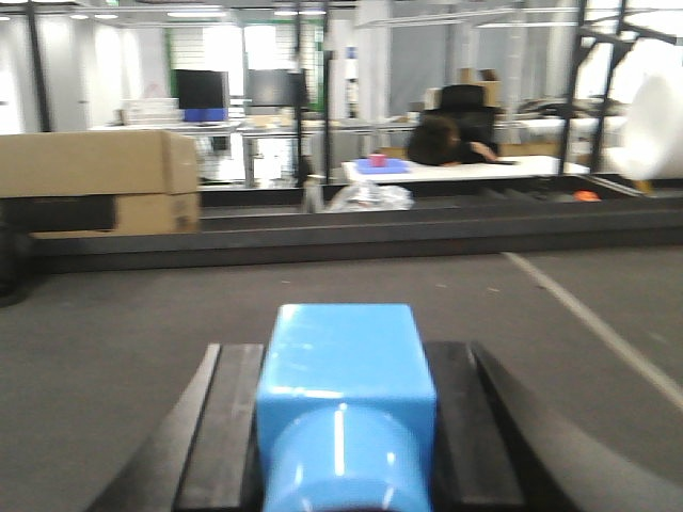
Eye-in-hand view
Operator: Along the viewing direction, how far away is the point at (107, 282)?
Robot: Depth: 104.5cm.
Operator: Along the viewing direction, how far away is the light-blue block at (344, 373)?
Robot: Depth: 8.8cm.
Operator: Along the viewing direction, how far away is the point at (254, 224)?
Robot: Depth: 130.9cm.
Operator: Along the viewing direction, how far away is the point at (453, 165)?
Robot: Depth: 235.1cm.
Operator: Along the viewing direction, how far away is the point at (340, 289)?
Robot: Depth: 97.9cm.
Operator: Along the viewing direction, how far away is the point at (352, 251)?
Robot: Depth: 111.5cm.
